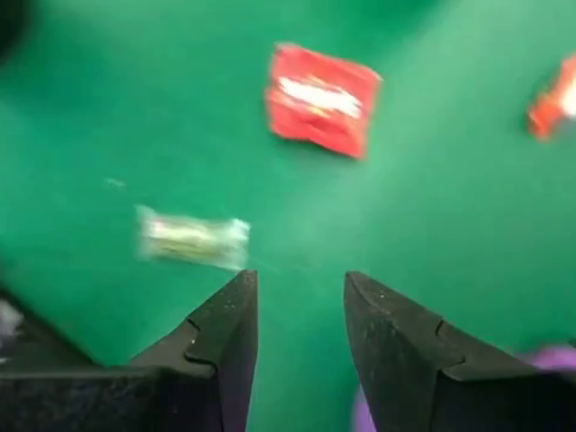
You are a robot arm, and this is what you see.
[request] Find the depth of point (3, 312).
[reply] About 25.4 centimeters.
[request] Distance from camera to point (78, 41) minus distance to point (420, 385): what is it?
[reply] About 22.1 centimeters.
[request] From where this photo was taken, how far away is point (79, 258)?
[reply] About 27.9 centimeters.
[request] Range to point (96, 307)?
[reply] About 27.9 centimeters.
